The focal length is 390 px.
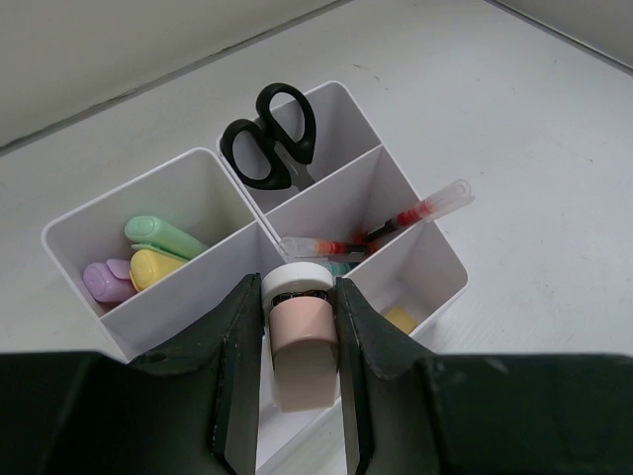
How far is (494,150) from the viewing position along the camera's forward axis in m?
0.408

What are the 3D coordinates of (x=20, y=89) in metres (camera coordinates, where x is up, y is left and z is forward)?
(0.155, 0.303, 0.388)

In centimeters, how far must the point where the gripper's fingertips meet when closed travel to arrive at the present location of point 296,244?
6.4

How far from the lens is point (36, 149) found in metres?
0.387

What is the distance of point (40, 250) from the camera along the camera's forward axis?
1.078 ft

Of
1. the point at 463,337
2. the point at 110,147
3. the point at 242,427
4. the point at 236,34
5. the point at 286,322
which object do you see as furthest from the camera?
the point at 236,34

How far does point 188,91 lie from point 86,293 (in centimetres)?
32.1

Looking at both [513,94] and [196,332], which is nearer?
[196,332]

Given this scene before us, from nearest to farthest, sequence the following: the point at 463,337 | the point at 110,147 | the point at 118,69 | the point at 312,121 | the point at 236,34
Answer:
the point at 312,121, the point at 463,337, the point at 110,147, the point at 118,69, the point at 236,34

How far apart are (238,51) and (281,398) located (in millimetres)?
466

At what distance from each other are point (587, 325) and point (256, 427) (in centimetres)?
31.3

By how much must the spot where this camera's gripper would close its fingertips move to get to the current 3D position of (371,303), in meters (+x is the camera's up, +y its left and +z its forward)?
(-0.031, -0.047, 0.155)

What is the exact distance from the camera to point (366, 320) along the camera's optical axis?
0.099m

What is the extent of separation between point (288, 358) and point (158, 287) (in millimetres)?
107

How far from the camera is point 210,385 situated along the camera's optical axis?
0.197 ft

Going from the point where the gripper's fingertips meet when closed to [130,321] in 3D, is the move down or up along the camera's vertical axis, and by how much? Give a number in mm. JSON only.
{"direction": "down", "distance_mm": 24}

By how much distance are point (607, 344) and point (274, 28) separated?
0.525 metres

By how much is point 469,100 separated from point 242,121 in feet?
1.095

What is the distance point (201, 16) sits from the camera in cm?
46.0

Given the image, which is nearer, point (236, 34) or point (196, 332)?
point (196, 332)

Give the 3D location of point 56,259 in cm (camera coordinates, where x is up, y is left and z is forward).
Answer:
(-0.8, 12.5, 18.2)

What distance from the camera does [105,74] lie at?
0.433 m

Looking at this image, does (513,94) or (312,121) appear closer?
(312,121)

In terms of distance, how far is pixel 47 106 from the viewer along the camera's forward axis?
41.6 cm

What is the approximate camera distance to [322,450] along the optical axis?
25.7 cm

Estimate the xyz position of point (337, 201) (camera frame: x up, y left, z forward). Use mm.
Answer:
(28, -12, 260)

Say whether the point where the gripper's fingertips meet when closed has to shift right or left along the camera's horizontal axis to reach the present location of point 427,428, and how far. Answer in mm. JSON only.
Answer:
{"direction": "right", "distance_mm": 16}
